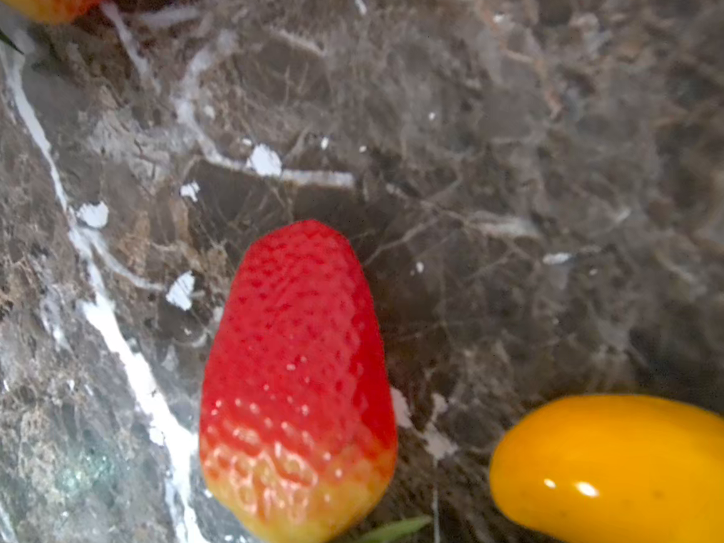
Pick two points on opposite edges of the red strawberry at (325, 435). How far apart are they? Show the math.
Physical size ≈ 3.7 cm
Opposite edges: (201, 466), (397, 418)
Apparent size = √((397 − 201)² + (466 − 418)²) = 202 px
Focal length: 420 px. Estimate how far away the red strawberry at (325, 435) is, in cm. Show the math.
Distance = focal length × physical size ÷ apparent size = 420 × 3.7 ÷ 202 = 7.7 cm
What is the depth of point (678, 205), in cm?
7.5
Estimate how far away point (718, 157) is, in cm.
7.3
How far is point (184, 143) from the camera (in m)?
0.11
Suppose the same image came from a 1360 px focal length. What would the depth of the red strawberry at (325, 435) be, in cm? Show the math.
Distance = focal length × physical size ÷ apparent size = 1360 × 3.7 ÷ 202 = 24.9 cm
